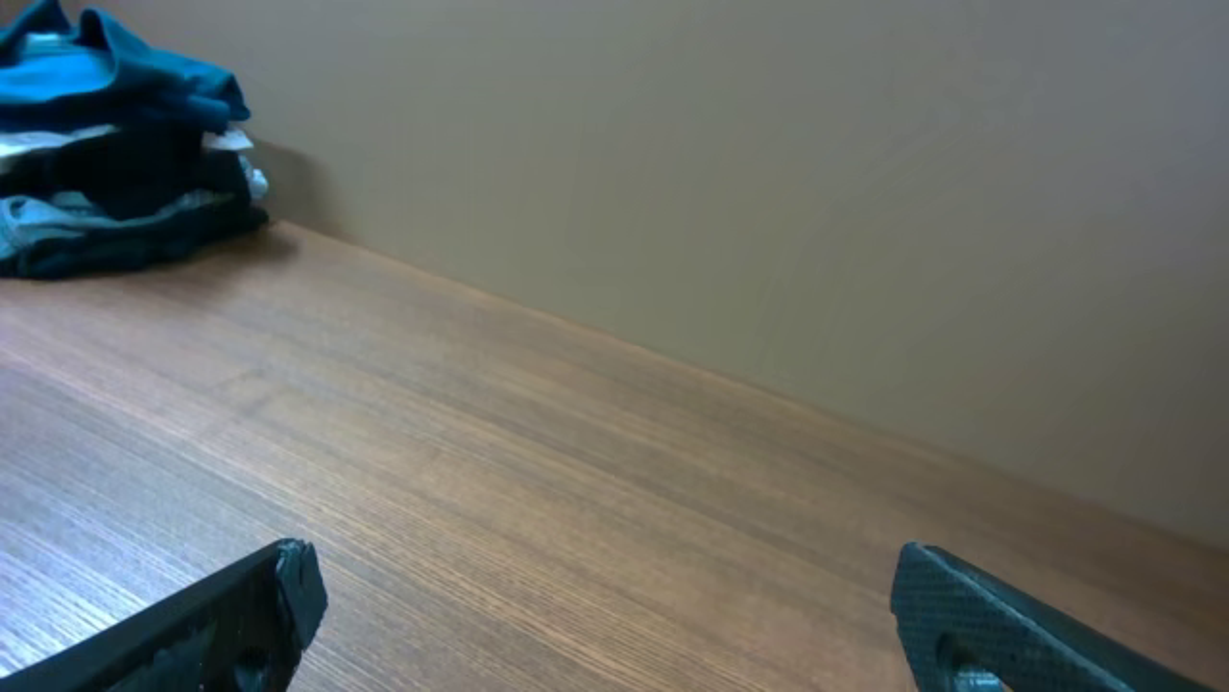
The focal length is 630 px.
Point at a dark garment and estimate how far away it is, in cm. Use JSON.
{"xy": [139, 166], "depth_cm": 58.1}
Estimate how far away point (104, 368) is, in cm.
44.0
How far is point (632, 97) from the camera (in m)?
0.574
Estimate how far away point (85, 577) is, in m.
0.290
